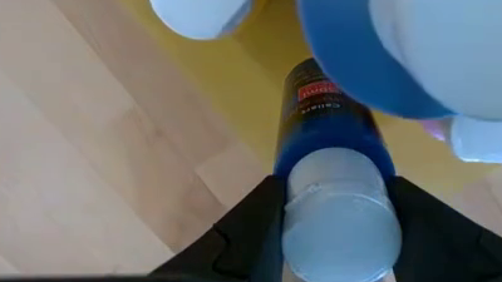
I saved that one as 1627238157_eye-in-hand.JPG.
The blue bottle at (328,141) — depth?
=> 10.4 cm
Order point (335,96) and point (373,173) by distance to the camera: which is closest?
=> point (373,173)
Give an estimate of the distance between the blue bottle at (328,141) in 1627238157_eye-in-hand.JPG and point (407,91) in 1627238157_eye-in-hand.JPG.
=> 3.6 cm
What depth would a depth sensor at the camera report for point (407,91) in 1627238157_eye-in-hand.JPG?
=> 7.1 cm
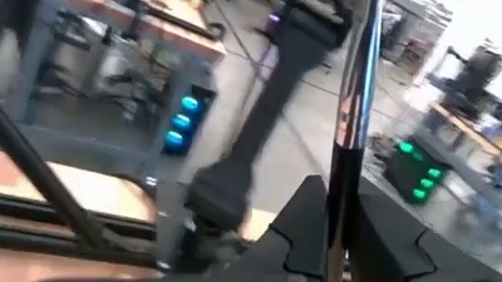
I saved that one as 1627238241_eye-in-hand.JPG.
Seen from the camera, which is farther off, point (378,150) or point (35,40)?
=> point (378,150)
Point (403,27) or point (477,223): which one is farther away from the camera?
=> point (403,27)
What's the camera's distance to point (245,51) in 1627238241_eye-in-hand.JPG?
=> 526.1 cm
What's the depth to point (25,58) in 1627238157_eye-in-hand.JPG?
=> 22.4 cm
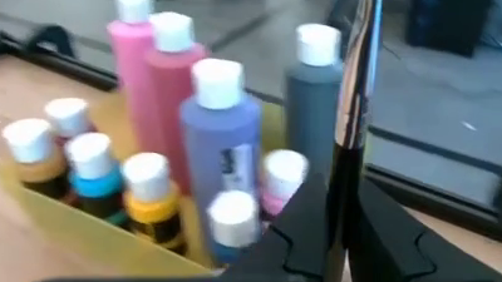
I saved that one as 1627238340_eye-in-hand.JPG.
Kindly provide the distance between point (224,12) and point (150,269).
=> 304.8 cm
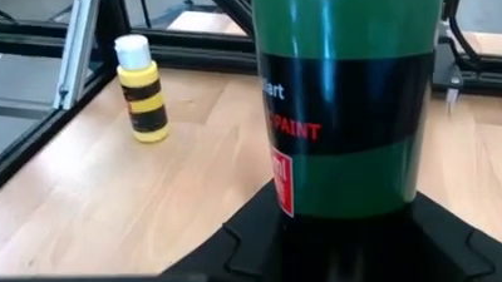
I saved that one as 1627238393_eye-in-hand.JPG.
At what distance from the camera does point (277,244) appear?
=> 7.5 cm
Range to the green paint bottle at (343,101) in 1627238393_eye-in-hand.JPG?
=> 6.3 cm
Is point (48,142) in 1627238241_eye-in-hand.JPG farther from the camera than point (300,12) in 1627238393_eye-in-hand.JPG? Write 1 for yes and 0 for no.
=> 1
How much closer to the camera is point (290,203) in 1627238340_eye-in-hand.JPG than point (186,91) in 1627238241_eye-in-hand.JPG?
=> 201.0 cm
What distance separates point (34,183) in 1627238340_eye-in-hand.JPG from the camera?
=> 32.4 cm
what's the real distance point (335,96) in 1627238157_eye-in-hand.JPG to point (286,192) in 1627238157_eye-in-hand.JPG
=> 4.1 cm
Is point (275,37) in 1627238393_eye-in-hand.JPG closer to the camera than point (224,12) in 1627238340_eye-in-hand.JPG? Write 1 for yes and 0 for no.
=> 1
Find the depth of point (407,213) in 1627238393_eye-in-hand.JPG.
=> 7.9 cm
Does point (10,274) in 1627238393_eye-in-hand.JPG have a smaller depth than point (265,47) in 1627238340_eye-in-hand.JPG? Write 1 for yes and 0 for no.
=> 1
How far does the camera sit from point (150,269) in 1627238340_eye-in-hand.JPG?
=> 29.2 cm
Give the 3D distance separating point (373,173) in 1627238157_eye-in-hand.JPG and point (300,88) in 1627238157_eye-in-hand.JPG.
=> 5.4 cm
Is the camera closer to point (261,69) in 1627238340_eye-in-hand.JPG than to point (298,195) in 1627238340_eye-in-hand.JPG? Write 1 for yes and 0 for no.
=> 0
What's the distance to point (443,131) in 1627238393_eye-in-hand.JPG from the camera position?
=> 39.8 cm
